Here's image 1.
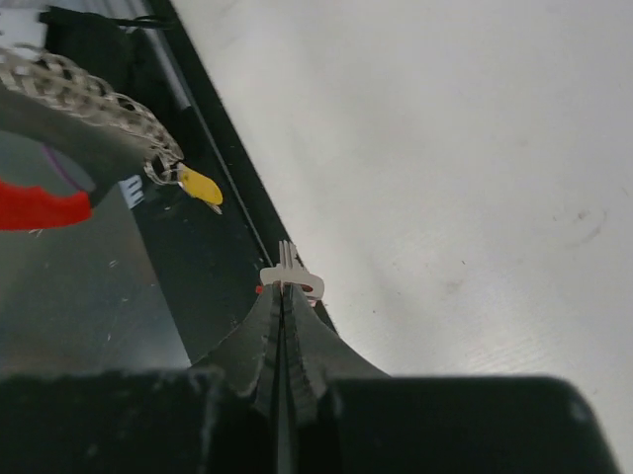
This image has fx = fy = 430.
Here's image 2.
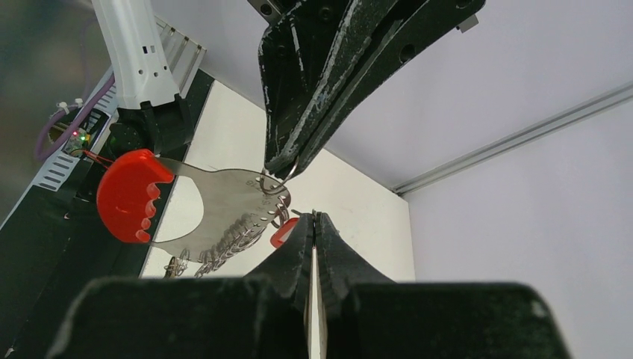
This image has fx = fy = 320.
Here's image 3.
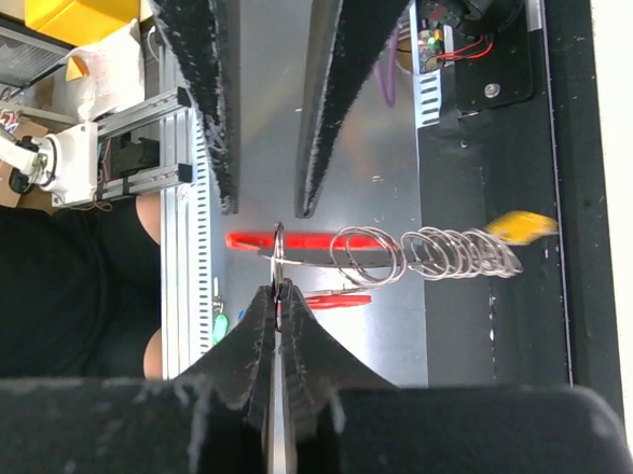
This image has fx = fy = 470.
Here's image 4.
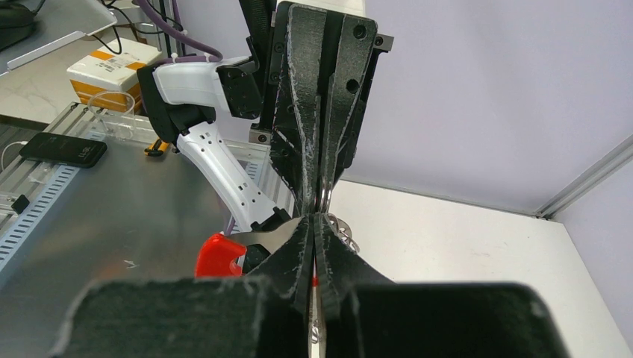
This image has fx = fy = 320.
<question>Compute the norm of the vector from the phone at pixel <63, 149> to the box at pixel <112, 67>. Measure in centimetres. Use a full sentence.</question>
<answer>The phone at pixel <63, 149> and the box at pixel <112, 67> sit about 54.6 centimeters from each other.</answer>
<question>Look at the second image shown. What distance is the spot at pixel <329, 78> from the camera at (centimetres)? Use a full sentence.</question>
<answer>The camera is separated from the spot at pixel <329, 78> by 14.0 centimeters.</answer>
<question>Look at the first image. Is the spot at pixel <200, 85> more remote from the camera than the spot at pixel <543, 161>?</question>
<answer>Yes</answer>
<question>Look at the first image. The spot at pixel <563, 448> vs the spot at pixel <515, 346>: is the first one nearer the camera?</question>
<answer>Yes</answer>
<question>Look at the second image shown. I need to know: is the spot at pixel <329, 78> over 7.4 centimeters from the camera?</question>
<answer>Yes</answer>
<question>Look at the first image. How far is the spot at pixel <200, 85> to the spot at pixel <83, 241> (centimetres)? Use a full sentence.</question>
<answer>Taking depth into account, the spot at pixel <200, 85> and the spot at pixel <83, 241> are 24.4 centimeters apart.</answer>
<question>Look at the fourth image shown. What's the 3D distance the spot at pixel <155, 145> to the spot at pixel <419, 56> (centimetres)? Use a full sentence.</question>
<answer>Measured point to point, the spot at pixel <155, 145> and the spot at pixel <419, 56> are 60.0 centimeters apart.</answer>
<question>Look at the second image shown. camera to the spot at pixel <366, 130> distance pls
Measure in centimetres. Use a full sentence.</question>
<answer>From the lens, the spot at pixel <366, 130> is about 86.5 centimeters away.</answer>
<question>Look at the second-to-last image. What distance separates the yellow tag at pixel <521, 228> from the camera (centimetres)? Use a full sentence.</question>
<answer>The image puts the yellow tag at pixel <521, 228> at a depth of 44.3 centimeters.</answer>
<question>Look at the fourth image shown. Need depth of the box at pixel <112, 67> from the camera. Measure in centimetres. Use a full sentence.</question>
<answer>The camera depth at the box at pixel <112, 67> is 109.6 centimeters.</answer>
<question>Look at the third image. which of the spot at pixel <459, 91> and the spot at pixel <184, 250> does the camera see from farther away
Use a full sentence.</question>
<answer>For the spot at pixel <459, 91> versus the spot at pixel <184, 250>, the deeper object is the spot at pixel <184, 250>.</answer>
